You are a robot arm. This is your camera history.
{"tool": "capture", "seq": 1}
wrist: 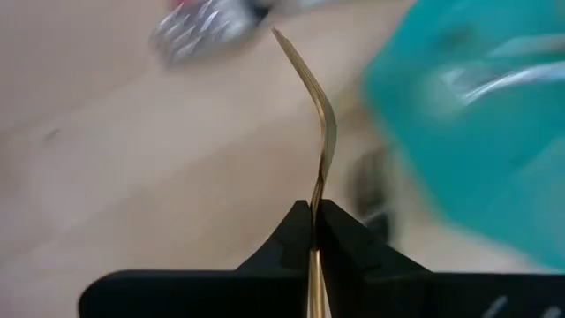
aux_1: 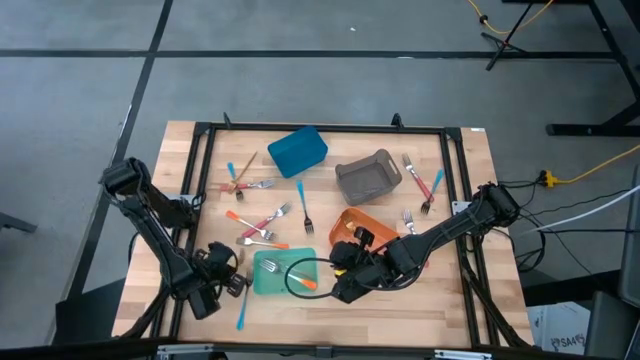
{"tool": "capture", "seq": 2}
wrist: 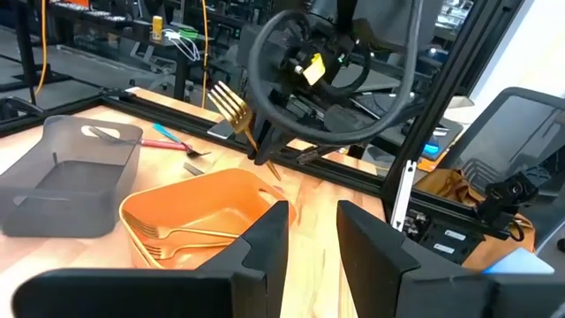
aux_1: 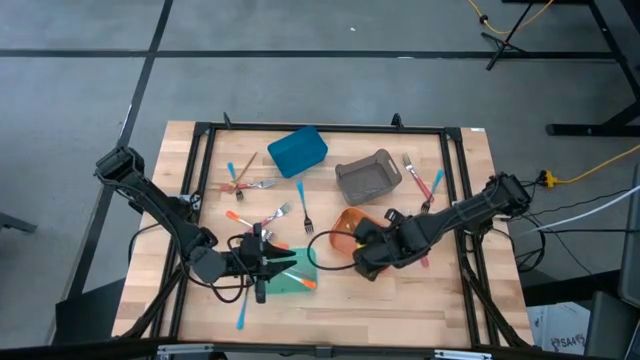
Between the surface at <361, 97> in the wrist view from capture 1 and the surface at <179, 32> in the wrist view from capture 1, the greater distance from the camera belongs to the surface at <361, 97> in the wrist view from capture 1.
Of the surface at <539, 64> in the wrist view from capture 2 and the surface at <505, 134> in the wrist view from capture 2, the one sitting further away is the surface at <539, 64> in the wrist view from capture 2.
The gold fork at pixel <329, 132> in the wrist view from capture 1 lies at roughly 15.8 centimeters from the camera.
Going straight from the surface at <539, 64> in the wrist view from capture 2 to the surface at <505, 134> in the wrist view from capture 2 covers 249.1 centimeters.
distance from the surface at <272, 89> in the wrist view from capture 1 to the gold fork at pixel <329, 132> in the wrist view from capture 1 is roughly 3.9 centimeters
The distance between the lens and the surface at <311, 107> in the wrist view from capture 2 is 26.8 centimeters.
